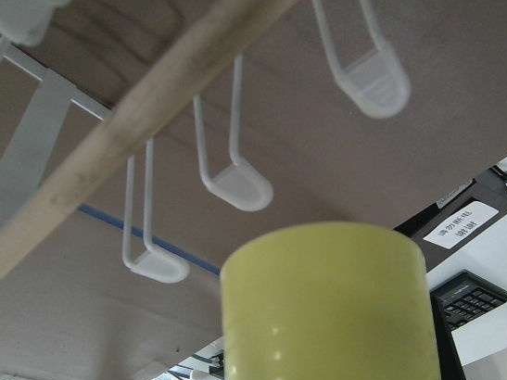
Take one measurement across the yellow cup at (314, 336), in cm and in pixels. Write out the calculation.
Actual size ≈ 6.4 cm
Edge pixels: (224, 341), (434, 330)
Size in the image = √((434 − 224)² + (341 − 330)²) = 210 px
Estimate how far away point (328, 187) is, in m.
0.396
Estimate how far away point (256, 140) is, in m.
0.348
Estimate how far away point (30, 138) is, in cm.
24.2
